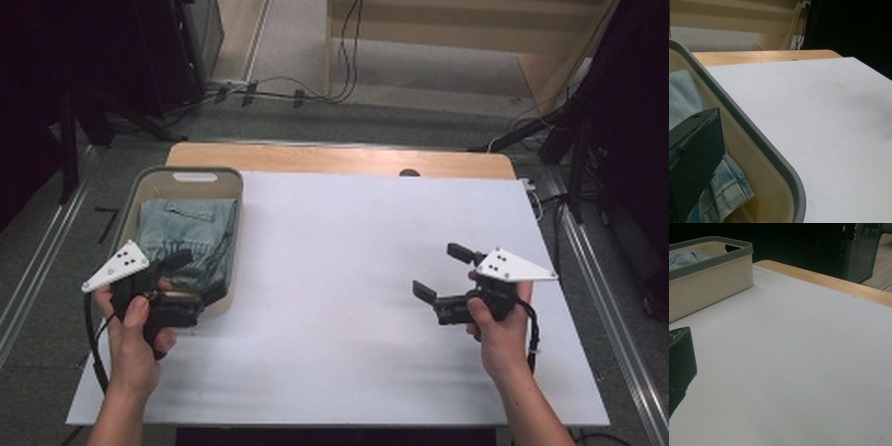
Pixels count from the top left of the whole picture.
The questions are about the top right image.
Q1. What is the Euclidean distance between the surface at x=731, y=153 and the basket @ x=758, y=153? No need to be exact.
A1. 5 centimetres

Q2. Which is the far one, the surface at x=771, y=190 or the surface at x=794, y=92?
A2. the surface at x=794, y=92

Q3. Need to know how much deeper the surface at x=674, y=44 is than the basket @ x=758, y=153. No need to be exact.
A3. 9 centimetres

